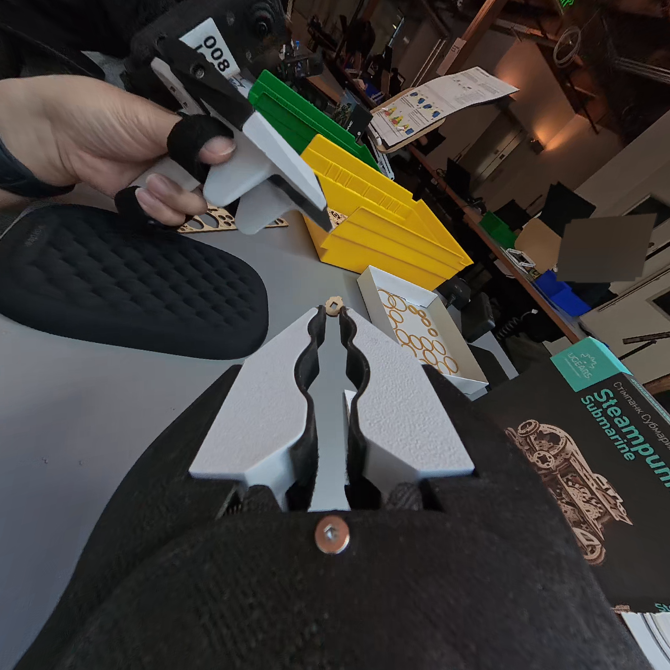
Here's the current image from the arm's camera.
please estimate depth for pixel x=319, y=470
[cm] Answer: Pixel x=319, y=470 sits about 22.7 cm away.
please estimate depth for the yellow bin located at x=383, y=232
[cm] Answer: The yellow bin located at x=383, y=232 sits about 40.6 cm away.
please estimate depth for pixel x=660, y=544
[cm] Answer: Pixel x=660, y=544 sits about 21.6 cm away.
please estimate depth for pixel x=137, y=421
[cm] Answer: Pixel x=137, y=421 sits about 18.1 cm away.
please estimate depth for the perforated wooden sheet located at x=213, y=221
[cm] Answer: The perforated wooden sheet located at x=213, y=221 sits about 34.5 cm away.
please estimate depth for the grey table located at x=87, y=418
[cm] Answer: The grey table located at x=87, y=418 sits about 16.8 cm away.
